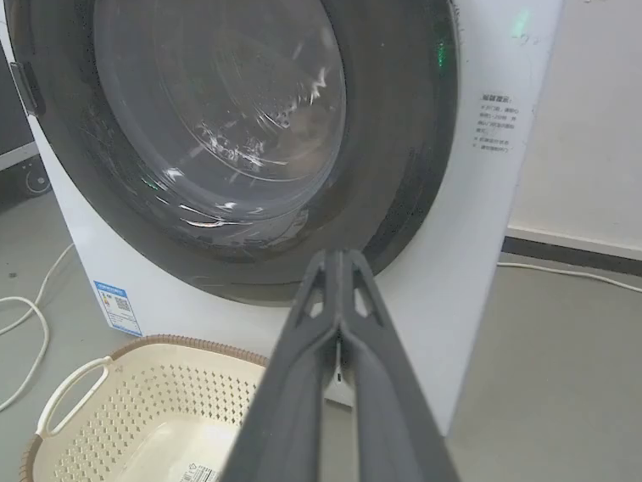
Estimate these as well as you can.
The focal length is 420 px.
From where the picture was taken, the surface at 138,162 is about 51.3 centimetres away.
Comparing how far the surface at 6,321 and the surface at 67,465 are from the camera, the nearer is the surface at 67,465.
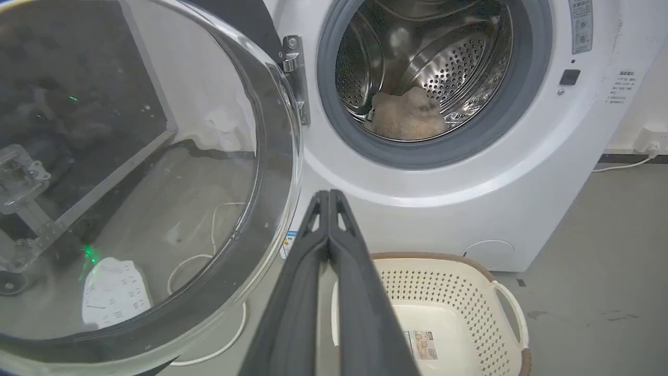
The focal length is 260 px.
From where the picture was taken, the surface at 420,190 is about 51.0 centimetres away.
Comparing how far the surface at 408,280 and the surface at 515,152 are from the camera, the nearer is the surface at 515,152.
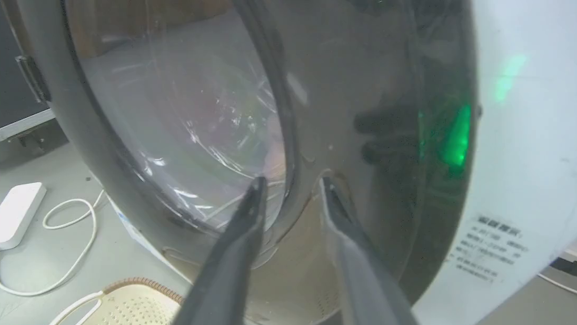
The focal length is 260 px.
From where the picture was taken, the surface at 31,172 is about 87.9 centimetres away.
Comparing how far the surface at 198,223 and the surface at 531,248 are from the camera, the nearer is the surface at 531,248.
